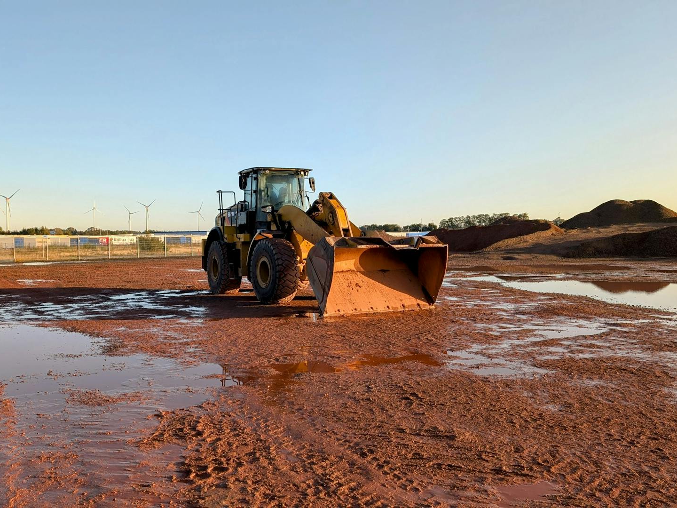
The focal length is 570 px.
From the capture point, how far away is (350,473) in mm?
3645

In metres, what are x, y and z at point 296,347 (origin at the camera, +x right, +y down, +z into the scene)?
(-0.59, 1.30, 7.85)

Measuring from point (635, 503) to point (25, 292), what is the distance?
16.3 meters

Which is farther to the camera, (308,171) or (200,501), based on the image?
(308,171)

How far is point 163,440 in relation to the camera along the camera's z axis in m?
4.22

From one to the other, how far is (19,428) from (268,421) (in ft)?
6.51

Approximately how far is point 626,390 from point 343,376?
9.16ft

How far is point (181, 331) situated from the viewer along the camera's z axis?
924 centimetres

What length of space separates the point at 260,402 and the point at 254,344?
282 cm

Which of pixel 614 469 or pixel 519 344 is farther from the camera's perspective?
pixel 519 344

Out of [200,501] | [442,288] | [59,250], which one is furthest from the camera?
[59,250]

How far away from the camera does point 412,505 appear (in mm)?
3227

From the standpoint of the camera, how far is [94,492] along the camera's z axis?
132 inches

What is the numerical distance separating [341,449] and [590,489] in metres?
1.60

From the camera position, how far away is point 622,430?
4.48m

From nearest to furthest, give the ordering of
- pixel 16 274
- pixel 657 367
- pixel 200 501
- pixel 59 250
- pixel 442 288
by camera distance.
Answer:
pixel 200 501 → pixel 657 367 → pixel 442 288 → pixel 16 274 → pixel 59 250

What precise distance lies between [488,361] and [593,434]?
2598 millimetres

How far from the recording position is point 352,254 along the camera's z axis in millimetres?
10608

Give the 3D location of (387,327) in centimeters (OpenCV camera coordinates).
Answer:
(80, 121, 941)

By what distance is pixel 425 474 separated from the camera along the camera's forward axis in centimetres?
365

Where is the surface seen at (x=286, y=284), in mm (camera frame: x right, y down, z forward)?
(-1042, 609, 11222)

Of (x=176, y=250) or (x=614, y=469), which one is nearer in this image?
(x=614, y=469)

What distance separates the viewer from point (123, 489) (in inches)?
134
